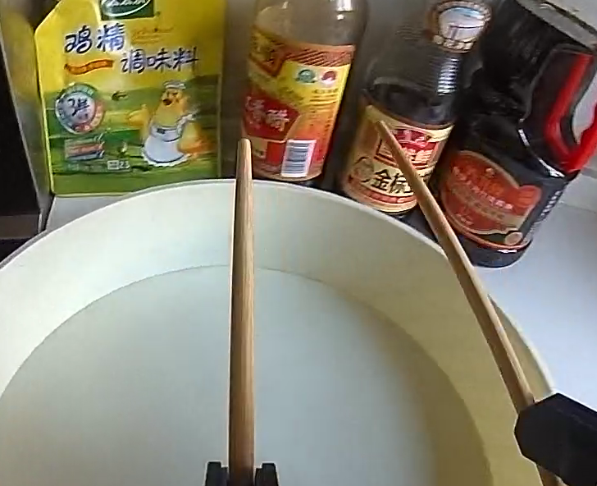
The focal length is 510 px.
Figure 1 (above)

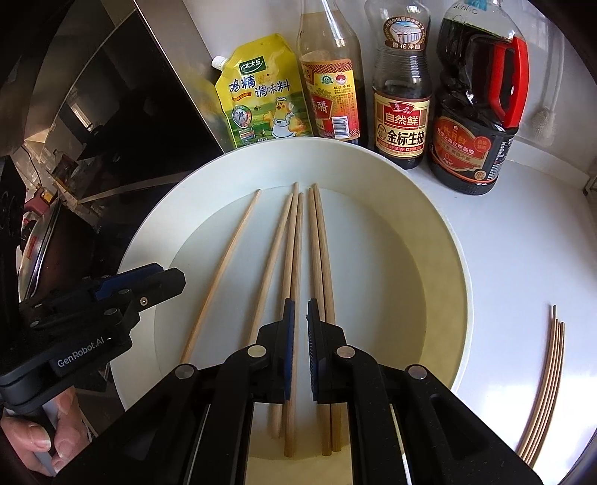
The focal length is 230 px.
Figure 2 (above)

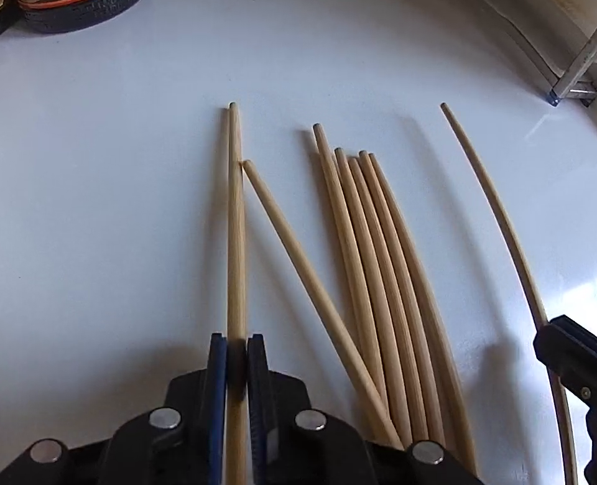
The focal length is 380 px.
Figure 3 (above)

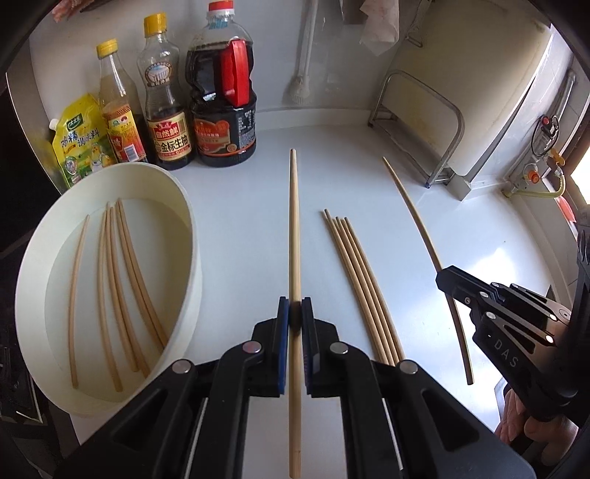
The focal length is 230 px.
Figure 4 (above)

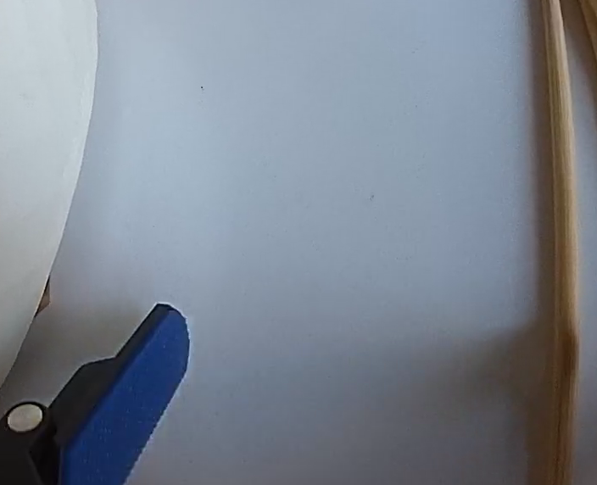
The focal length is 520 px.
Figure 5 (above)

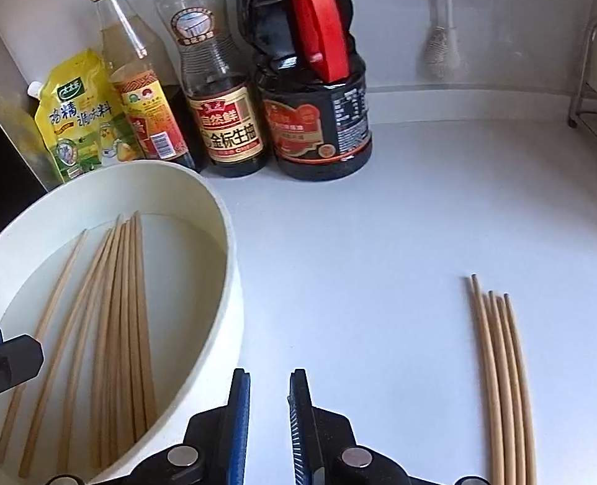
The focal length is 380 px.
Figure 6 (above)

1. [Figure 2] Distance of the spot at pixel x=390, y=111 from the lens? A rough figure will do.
It's roughly 18 cm from the lens.
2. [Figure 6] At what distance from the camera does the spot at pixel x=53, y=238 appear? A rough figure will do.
33 cm, roughly.
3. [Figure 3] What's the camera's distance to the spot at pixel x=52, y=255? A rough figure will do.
Its depth is about 14 cm.
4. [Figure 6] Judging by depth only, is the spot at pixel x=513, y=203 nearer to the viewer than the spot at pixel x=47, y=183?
yes
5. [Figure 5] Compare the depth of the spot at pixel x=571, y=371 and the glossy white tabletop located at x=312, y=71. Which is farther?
The glossy white tabletop located at x=312, y=71, it's more distant.
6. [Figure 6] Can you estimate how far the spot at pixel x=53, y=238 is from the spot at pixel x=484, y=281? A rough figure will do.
That's roughly 40 cm.
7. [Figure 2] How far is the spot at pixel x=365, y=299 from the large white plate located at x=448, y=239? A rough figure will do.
About 8 cm apart.
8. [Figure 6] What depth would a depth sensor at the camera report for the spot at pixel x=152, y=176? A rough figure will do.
It's 31 cm away.
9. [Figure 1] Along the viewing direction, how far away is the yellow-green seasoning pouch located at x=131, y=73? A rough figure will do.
31 cm from the camera.
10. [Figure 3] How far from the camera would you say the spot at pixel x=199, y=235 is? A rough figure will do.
Roughly 15 cm.
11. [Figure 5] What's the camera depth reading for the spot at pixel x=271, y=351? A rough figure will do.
About 13 cm from the camera.
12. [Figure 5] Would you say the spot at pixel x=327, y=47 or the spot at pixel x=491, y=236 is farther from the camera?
the spot at pixel x=327, y=47
